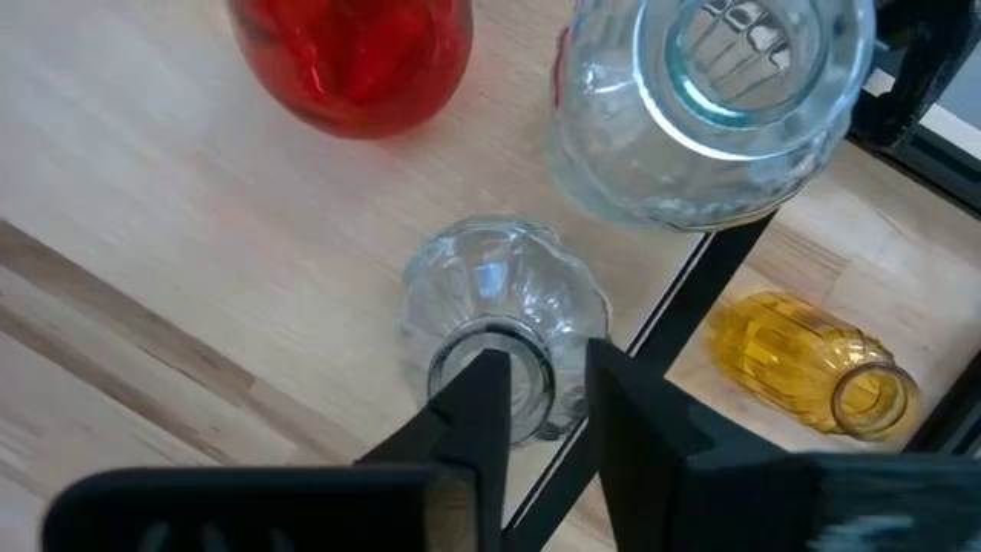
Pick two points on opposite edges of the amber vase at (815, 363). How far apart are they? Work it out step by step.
Real span: about 5.1 cm
Edge pixels: (788, 412), (840, 321)
Span in the image = sqrt((840 - 788)^2 + (412 - 321)^2) = 105 px
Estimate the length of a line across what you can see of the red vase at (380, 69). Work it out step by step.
Real span: about 6.2 cm
Edge pixels: (252, 69), (465, 69)
Span in the image = 465 - 252 = 213 px
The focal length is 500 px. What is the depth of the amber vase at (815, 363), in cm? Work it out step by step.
Distance = focal length * real span / span in the image = 500 * 5.1 / 105 = 24.3 cm
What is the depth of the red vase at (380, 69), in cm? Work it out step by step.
Distance = focal length * real span / span in the image = 500 * 6.2 / 213 = 14.6 cm
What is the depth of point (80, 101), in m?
0.18
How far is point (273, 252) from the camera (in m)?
0.19
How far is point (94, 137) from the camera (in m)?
0.18
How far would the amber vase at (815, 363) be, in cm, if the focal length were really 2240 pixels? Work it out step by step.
Distance = focal length * real span / span in the image = 2240 * 5.1 / 105 = 108.8 cm
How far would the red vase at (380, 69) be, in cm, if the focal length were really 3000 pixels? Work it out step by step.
Distance = focal length * real span / span in the image = 3000 * 6.2 / 213 = 87.3 cm
